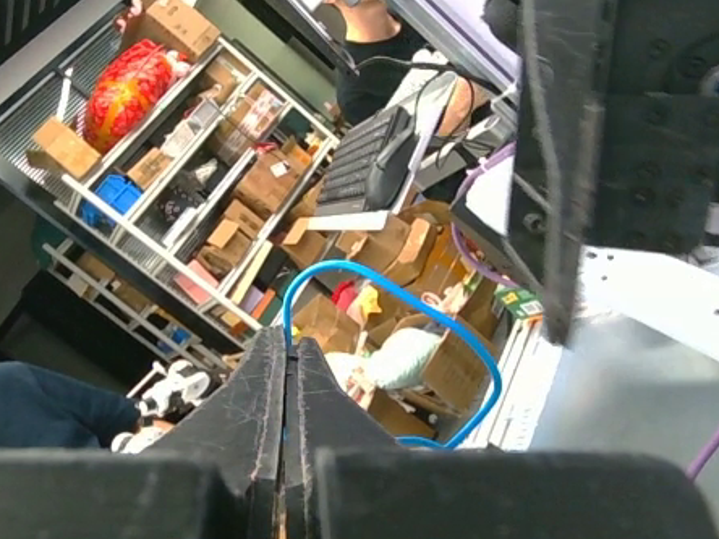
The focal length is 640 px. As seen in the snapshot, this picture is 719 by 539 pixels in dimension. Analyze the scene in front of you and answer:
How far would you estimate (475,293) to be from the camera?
2.589 meters

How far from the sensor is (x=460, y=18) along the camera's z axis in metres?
0.719

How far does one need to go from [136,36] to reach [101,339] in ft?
6.600

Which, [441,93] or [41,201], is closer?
[441,93]

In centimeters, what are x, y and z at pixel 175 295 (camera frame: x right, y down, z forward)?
(-114.7, 16.1, 386.7)

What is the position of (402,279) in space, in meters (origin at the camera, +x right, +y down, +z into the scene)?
(0.193, 0.045, 2.989)

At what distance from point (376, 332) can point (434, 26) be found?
94.52 inches

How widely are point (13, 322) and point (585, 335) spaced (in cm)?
385.6

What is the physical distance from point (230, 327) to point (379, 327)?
50.05 inches

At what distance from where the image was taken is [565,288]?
0.511 feet

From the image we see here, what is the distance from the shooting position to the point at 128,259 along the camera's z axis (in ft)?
12.402

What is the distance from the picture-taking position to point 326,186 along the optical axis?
1.030m

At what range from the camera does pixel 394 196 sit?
2.370ft

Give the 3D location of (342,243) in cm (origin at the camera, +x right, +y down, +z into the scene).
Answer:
(-9.2, -13.2, 322.7)

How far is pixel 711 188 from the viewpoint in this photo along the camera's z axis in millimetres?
202

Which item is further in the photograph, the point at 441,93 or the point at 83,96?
the point at 83,96

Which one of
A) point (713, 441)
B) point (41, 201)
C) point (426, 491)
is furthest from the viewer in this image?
point (41, 201)

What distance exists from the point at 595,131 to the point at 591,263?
40.9 cm

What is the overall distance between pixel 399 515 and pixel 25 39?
179.32 inches

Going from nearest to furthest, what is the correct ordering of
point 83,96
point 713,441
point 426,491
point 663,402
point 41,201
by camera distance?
point 426,491 < point 713,441 < point 663,402 < point 41,201 < point 83,96

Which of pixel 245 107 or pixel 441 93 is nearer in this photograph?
pixel 441 93

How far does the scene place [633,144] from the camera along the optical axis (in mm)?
206

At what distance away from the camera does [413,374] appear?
7.664 feet
